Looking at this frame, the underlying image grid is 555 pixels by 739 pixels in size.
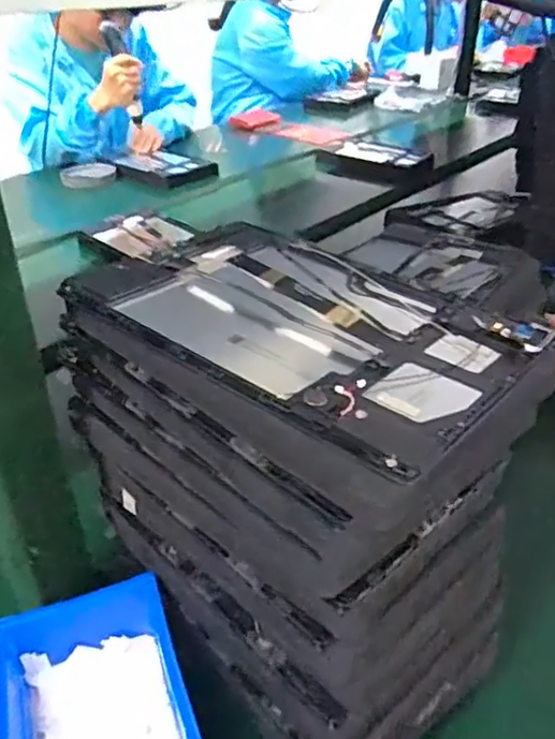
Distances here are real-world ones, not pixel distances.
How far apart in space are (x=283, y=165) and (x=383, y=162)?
0.264 meters

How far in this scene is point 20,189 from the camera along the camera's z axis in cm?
162.1

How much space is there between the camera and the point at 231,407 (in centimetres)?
29.5

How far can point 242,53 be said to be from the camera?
94.39 inches

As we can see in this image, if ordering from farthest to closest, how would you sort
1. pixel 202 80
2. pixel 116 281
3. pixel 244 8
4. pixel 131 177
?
pixel 202 80 > pixel 244 8 > pixel 131 177 > pixel 116 281

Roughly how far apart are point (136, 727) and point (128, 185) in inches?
49.44

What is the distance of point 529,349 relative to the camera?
0.311 m

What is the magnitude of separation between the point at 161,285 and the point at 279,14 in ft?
7.869

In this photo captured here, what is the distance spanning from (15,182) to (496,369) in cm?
158.4

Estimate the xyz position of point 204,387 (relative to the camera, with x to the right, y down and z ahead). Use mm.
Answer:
(-34, 9, 305)

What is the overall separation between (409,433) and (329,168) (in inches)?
59.35

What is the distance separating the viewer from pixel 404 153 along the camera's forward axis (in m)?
1.634

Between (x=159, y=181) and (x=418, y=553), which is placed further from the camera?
(x=159, y=181)

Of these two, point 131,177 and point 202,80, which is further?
point 202,80

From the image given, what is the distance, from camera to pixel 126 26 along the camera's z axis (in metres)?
1.617

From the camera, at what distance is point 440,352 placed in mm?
315

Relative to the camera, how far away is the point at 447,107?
2.397 metres

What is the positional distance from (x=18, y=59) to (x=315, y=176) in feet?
2.528

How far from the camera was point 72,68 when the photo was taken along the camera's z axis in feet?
5.151

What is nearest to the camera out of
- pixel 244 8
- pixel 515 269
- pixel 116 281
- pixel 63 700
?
pixel 116 281

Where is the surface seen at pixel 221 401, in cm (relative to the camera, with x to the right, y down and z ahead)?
(-2.6, 1.5, 29.9)

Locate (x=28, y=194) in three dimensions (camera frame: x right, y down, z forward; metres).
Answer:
(-0.623, -0.439, 1.629)
